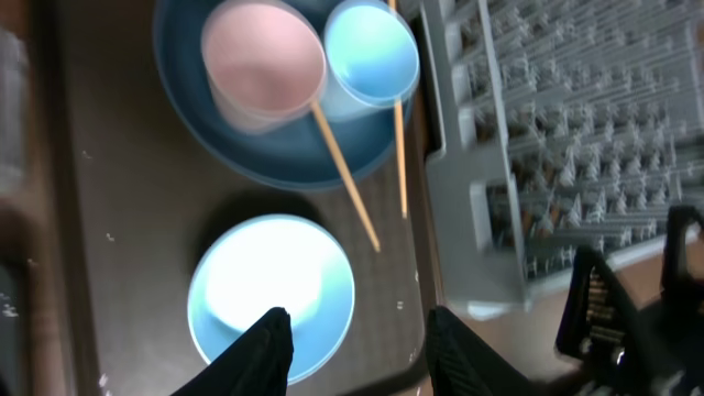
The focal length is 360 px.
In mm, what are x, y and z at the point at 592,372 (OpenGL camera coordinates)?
(149, -109, -222)

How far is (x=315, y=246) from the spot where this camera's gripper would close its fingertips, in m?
0.193

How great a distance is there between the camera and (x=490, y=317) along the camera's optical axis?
15.72 inches

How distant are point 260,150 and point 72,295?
6.57 inches

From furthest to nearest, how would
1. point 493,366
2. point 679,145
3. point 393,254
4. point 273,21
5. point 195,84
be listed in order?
point 679,145 → point 393,254 → point 195,84 → point 273,21 → point 493,366

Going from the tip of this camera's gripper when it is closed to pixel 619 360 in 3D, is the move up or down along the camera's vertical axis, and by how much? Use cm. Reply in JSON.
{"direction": "down", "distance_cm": 6.1}

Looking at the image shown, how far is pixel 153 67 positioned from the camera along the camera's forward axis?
0.898 feet

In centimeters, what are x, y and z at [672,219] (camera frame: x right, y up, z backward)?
(23.4, -1.5, -26.0)

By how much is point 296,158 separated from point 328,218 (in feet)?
0.200

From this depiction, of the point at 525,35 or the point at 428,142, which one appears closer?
the point at 428,142

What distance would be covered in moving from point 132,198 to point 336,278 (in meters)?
0.165

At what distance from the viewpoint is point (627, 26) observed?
0.506 meters

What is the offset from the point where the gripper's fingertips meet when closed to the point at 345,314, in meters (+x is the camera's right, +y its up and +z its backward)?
(-0.006, -0.057, -0.185)

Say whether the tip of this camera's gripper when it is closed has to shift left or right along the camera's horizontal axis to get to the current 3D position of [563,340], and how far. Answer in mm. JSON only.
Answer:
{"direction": "right", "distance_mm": 143}

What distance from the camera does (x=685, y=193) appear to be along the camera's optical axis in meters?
0.537

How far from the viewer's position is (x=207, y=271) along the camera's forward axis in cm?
25.2

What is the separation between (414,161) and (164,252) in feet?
0.788

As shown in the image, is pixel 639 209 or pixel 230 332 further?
pixel 639 209

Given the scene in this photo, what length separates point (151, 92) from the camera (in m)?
0.272

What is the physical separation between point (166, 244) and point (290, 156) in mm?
119

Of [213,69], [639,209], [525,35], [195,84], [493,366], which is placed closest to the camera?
[493,366]

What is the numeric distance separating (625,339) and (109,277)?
1.104 ft

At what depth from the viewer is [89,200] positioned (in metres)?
0.251

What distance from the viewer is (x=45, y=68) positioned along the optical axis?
24.5 centimetres

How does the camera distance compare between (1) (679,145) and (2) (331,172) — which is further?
(1) (679,145)

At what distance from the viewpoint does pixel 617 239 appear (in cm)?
45.0

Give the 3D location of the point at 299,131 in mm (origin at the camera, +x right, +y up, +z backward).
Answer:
(-49, 60, -317)
